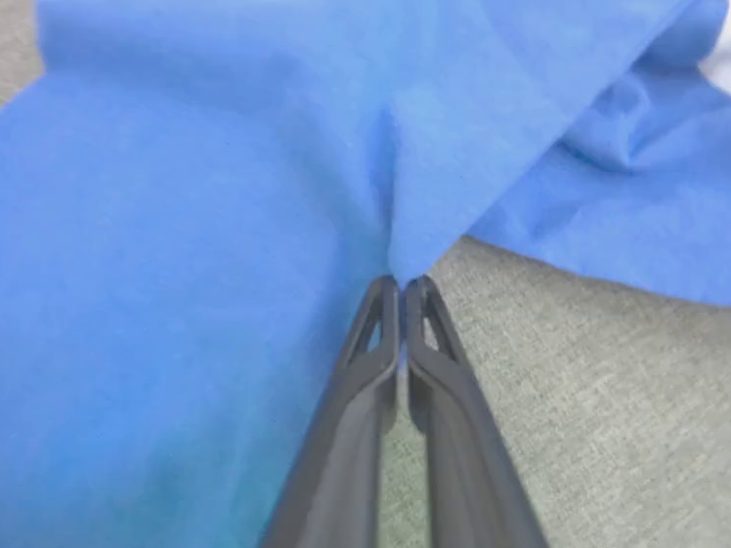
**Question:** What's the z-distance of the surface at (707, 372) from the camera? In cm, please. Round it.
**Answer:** ~13 centimeters

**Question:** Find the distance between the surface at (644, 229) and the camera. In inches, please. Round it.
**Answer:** ~5 inches

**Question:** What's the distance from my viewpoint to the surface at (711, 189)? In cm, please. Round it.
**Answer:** ~13 centimeters

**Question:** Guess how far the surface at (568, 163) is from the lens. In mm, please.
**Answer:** ~137 millimeters

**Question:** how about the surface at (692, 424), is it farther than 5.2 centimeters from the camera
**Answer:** yes

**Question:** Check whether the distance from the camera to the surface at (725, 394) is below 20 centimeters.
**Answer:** yes

